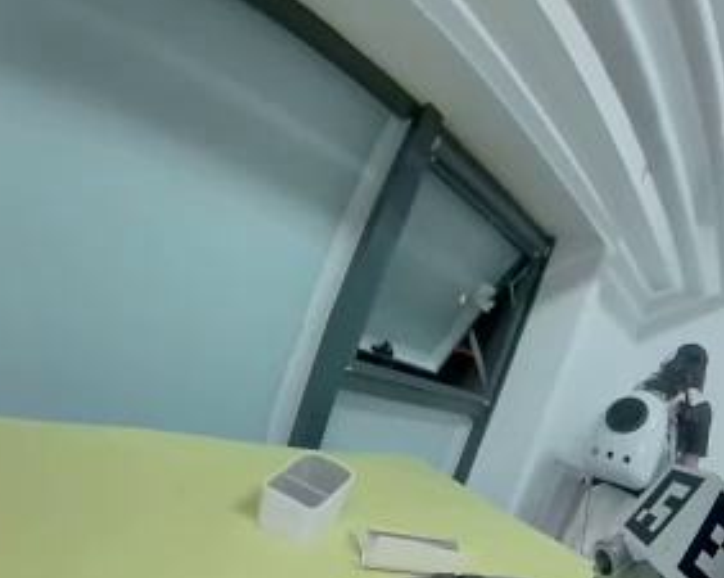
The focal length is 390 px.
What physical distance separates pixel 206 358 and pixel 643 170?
1.759 m

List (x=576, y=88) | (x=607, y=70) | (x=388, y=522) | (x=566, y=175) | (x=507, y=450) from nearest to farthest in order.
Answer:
1. (x=388, y=522)
2. (x=607, y=70)
3. (x=576, y=88)
4. (x=566, y=175)
5. (x=507, y=450)

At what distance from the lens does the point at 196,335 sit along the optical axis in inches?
41.64

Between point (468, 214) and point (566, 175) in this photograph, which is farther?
point (468, 214)

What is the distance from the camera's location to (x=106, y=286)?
0.927 meters

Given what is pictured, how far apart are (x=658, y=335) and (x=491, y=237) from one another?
1.330m

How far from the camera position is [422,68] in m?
1.085

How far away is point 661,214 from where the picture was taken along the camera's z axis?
155.4cm

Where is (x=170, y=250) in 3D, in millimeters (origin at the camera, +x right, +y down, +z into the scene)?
(-488, -110, 1004)

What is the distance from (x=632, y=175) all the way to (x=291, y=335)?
4.688 ft

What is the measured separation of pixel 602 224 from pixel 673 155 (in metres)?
0.440

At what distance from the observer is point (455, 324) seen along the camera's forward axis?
1.805 m

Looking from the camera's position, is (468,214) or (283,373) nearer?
(283,373)

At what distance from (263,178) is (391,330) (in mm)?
808

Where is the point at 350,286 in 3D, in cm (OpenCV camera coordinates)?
(-3.5, -0.9, 118.8)

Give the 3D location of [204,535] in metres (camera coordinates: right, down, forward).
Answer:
(-0.213, 0.293, 0.420)

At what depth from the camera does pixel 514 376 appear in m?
1.657

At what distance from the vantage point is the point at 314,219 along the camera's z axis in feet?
3.959

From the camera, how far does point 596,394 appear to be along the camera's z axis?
5.809 feet

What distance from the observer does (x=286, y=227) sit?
1.165 m

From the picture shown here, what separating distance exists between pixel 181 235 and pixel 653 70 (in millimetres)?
1368

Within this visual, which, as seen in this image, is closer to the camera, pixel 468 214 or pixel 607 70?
pixel 607 70

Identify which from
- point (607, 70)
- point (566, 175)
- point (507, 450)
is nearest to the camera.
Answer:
point (607, 70)
